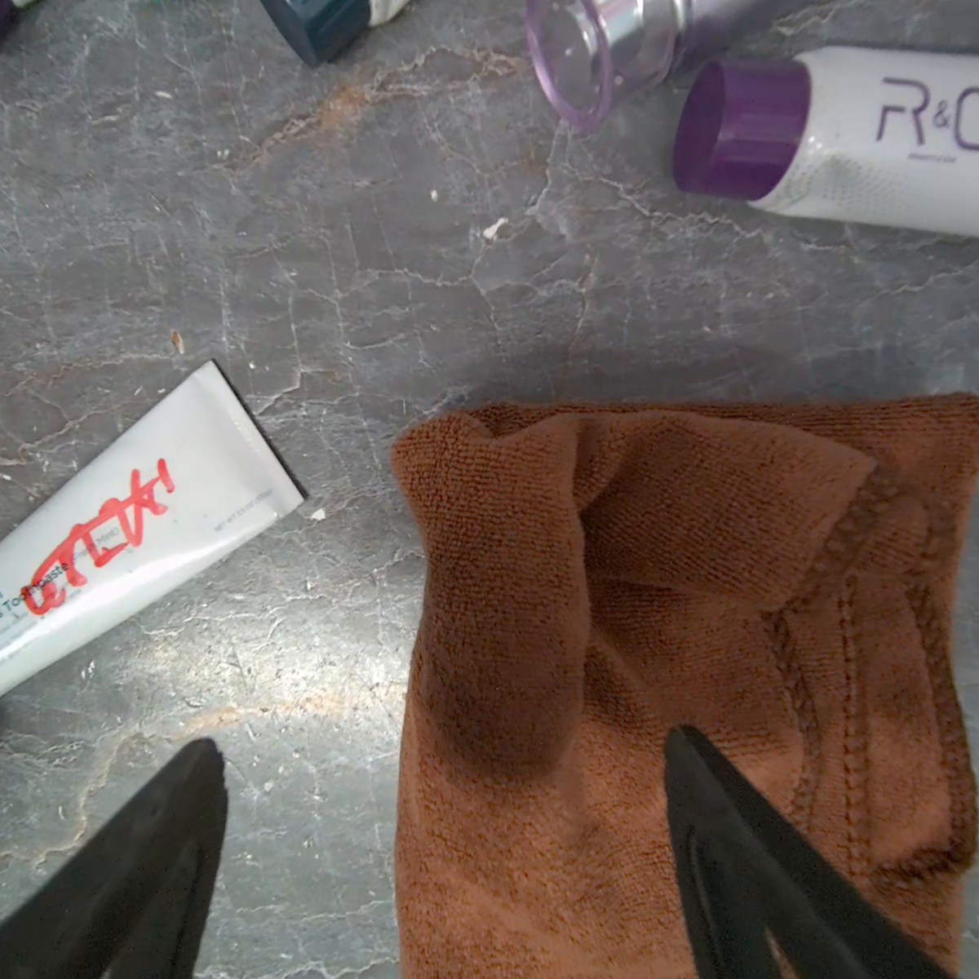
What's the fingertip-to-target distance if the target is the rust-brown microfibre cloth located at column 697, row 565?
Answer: 0.071 metres
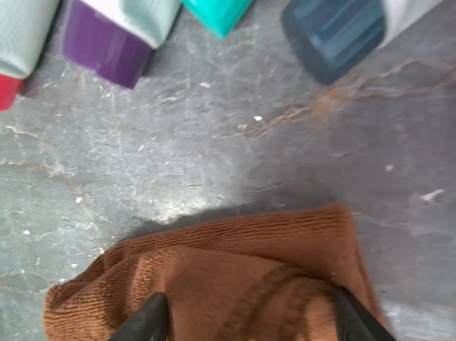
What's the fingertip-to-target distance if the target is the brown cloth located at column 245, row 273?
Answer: 0.021 metres
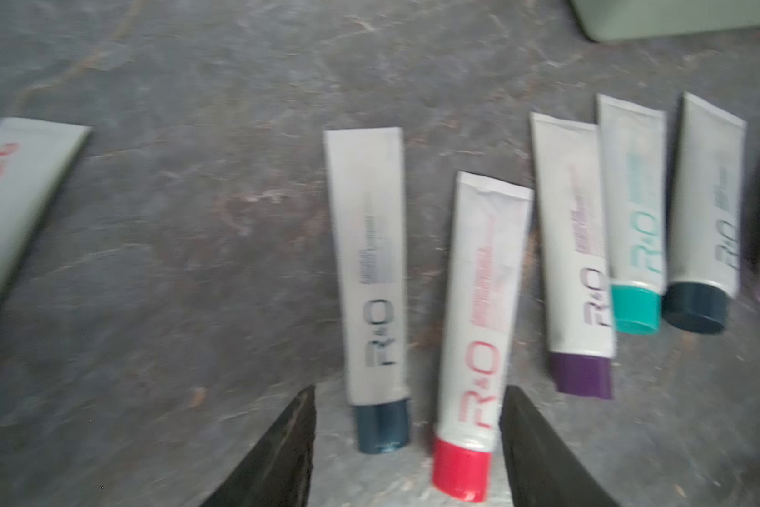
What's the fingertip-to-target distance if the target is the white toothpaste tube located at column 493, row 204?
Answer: 0.130 metres
